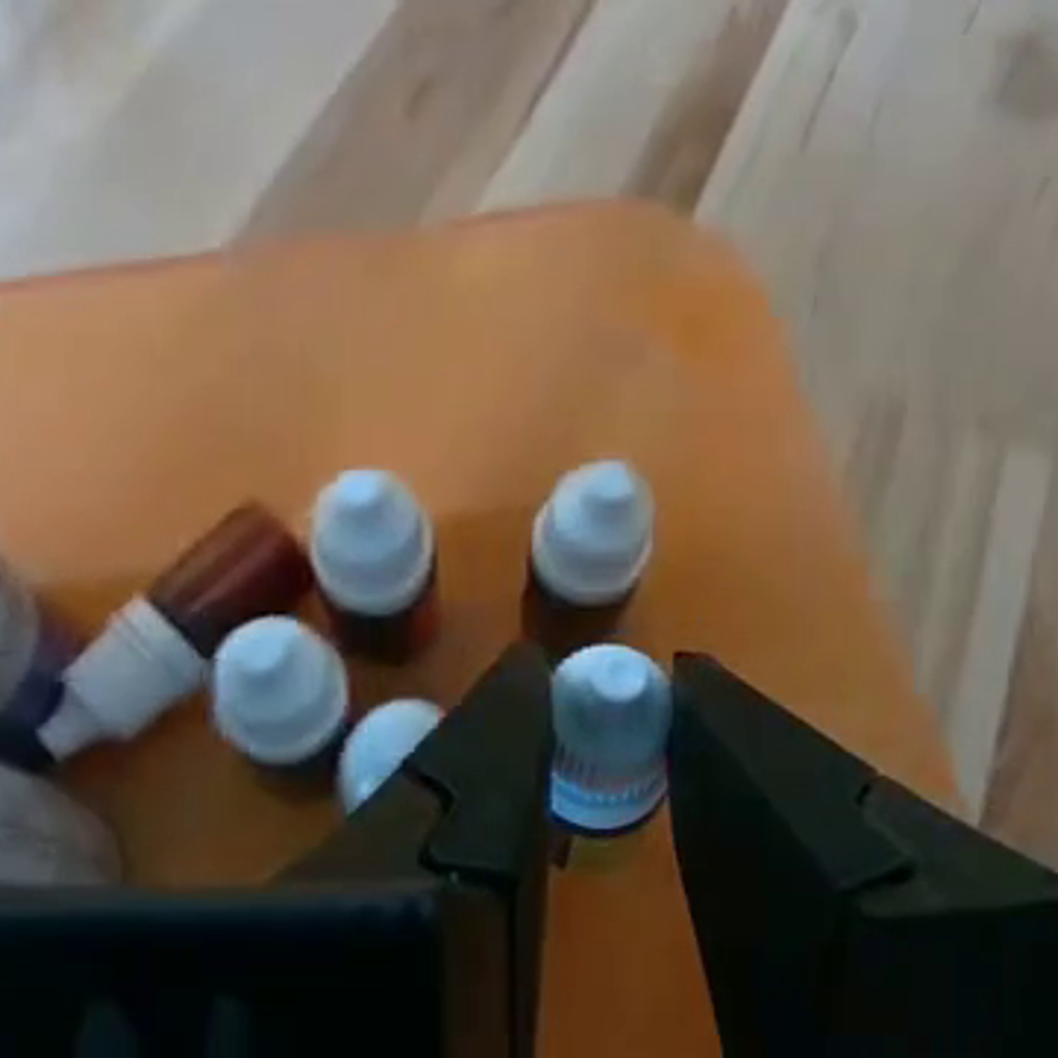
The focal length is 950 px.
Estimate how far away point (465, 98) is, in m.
0.24
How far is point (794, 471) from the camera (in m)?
0.20
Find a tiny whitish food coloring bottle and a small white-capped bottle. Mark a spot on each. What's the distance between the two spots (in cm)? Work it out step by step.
Tiny whitish food coloring bottle: pixel (371, 530), depth ~ 12.6 cm
Small white-capped bottle: pixel (280, 677), depth ~ 11.3 cm
Gap across the image ~ 2.0 cm
Depth gap = 12.6 - 11.3 = 1.3 cm
Straight-line distance = sqrt(gap across the image**2 + depth gap**2) = sqrt(2.0**2 + 1.3**2) = 2.4 cm
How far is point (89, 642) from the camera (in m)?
0.16
